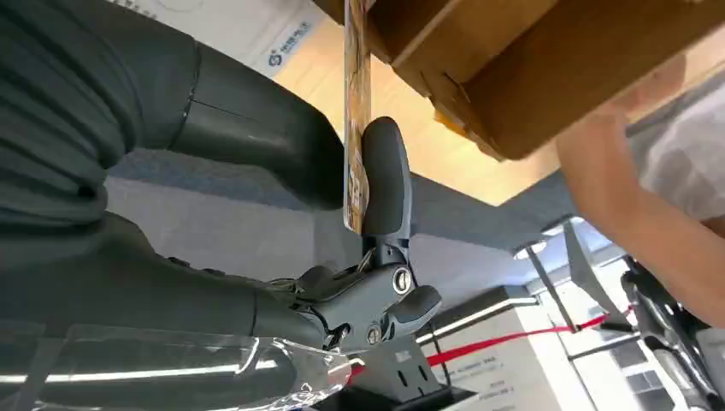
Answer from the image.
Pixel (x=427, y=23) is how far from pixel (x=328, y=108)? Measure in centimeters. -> 16.4
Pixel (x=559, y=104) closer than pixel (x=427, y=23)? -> no
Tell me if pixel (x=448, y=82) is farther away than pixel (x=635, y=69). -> yes
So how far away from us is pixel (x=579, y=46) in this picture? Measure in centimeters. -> 18.3
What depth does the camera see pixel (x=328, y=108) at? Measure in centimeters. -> 31.3
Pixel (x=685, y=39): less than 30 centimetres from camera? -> yes
